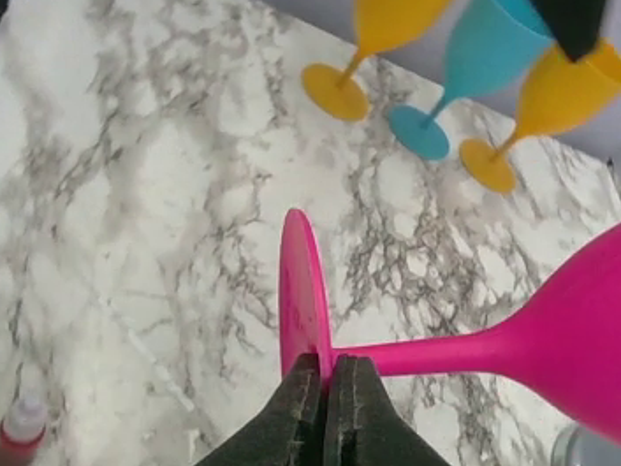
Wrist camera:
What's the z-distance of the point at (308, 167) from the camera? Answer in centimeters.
60.6 centimeters
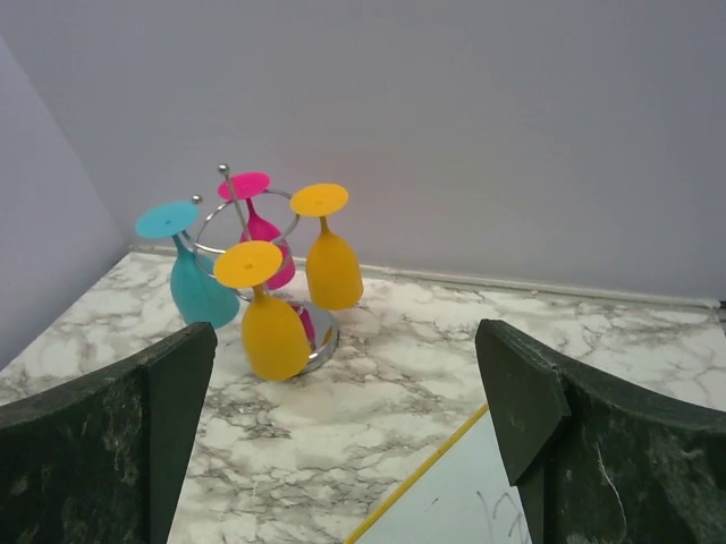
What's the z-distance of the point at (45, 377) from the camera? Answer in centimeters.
72.3 centimeters
